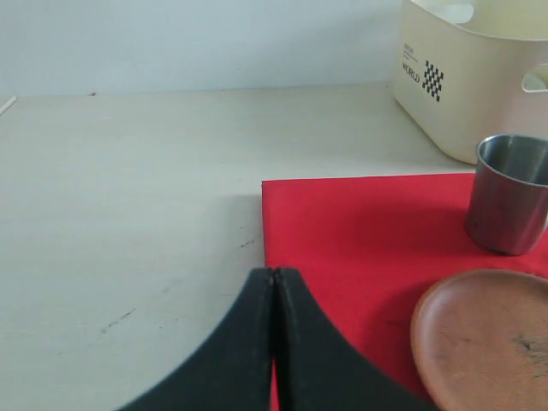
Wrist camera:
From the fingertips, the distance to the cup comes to 0.262 m.
